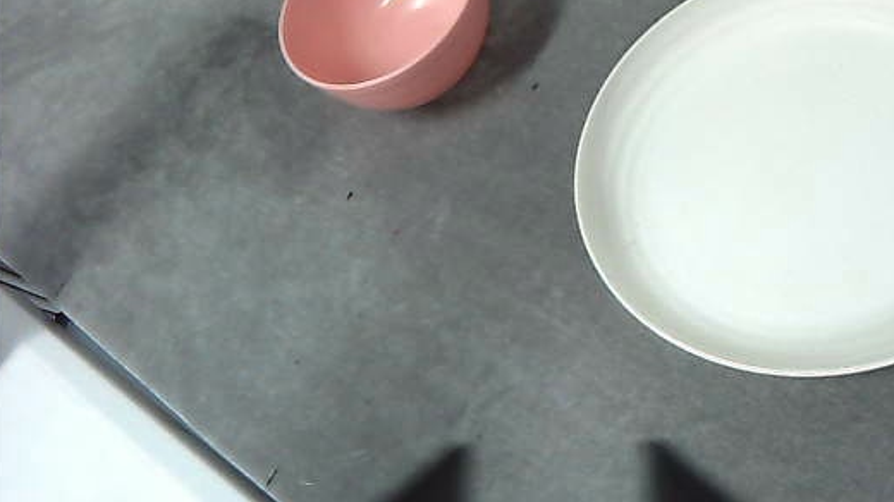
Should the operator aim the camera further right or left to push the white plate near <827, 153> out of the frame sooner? Left
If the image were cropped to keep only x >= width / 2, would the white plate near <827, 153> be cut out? No
